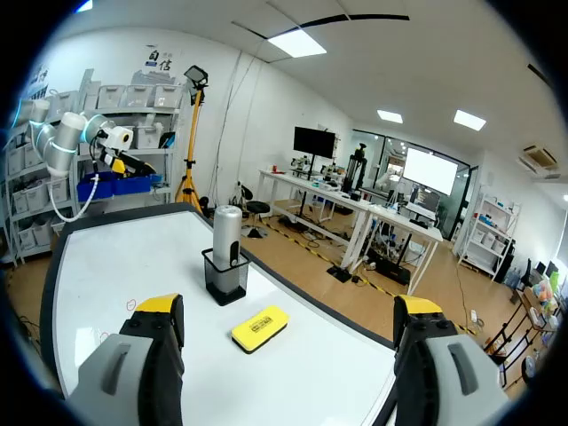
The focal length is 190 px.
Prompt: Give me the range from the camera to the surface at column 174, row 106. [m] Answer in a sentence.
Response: The surface at column 174, row 106 sits about 1.29 meters away.

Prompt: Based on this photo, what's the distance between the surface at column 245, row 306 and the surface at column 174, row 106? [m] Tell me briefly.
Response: Roughly 1.83 meters in a straight line.

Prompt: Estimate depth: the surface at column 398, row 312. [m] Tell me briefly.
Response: Close to 0.08 meters.

